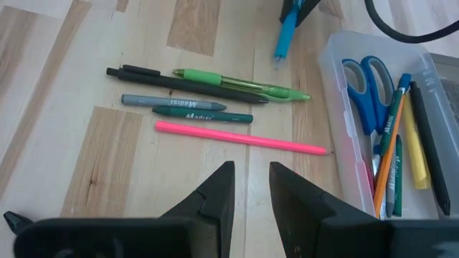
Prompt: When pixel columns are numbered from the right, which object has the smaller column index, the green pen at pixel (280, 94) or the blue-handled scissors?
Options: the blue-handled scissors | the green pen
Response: the blue-handled scissors

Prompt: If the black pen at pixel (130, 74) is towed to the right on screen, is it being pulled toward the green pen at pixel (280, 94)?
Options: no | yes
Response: yes

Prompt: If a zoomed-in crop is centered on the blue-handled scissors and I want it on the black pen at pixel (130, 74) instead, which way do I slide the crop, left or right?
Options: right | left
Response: left

